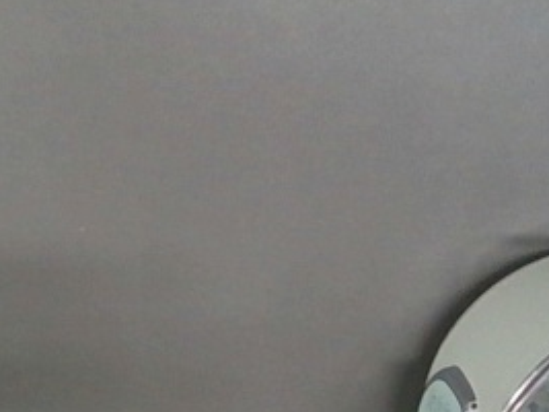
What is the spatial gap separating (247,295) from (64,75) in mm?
198

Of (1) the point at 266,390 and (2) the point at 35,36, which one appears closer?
(2) the point at 35,36

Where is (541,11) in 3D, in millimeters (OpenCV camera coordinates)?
(174, -127, 551)

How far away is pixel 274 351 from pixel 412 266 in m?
0.12

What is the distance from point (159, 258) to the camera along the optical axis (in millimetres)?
558

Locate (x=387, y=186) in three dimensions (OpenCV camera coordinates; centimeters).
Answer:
(7.7, -1.3, 56.3)

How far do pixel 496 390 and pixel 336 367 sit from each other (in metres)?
0.14

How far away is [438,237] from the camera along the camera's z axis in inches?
22.58

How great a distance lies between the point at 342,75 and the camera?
1.793 feet

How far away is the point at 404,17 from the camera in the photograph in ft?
1.78

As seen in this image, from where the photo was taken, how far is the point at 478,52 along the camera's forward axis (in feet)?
1.81

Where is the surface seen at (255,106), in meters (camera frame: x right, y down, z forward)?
(-0.014, -0.067, 0.545)

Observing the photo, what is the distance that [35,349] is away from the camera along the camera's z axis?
562 millimetres

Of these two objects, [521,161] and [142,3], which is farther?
[521,161]

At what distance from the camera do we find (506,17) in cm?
54.9

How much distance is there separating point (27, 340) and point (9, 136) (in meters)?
0.15

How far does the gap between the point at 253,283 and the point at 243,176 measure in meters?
0.08

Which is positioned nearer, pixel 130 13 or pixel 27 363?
pixel 130 13

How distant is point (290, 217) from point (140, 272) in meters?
0.11

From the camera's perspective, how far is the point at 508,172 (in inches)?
22.40

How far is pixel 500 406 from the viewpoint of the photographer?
0.47 metres
